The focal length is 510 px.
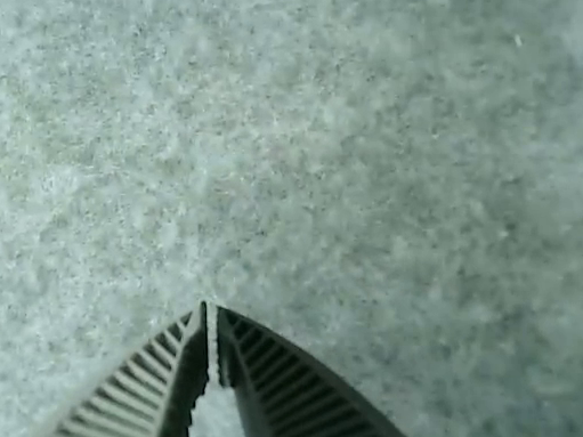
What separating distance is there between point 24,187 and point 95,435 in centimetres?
11.1

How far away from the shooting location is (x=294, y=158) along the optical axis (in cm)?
14.8

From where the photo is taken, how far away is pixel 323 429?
3.35 inches

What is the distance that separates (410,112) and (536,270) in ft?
0.171

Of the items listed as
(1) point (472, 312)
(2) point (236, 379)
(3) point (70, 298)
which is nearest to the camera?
(2) point (236, 379)

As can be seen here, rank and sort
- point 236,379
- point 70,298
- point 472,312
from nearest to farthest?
point 236,379
point 472,312
point 70,298

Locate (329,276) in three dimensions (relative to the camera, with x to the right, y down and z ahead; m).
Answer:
(0.010, 0.016, 0.140)

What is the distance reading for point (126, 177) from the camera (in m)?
0.158

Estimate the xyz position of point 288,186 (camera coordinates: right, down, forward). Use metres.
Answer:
(-0.001, -0.009, 0.147)

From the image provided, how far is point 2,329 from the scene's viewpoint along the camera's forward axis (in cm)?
15.9

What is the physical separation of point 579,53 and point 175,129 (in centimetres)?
11.2

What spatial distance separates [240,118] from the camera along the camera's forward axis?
15.4cm

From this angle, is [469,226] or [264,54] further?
[264,54]

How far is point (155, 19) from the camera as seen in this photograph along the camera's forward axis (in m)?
0.166

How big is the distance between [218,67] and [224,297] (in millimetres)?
70

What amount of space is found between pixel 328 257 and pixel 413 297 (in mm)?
25

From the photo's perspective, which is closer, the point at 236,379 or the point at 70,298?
the point at 236,379

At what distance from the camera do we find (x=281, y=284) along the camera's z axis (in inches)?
5.62

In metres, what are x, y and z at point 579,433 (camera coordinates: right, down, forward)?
(0.067, 0.050, 0.123)

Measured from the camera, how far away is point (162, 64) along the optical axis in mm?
163

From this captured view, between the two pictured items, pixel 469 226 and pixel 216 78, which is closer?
pixel 469 226

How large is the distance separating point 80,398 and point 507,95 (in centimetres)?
12.4

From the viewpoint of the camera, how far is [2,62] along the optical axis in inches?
6.92
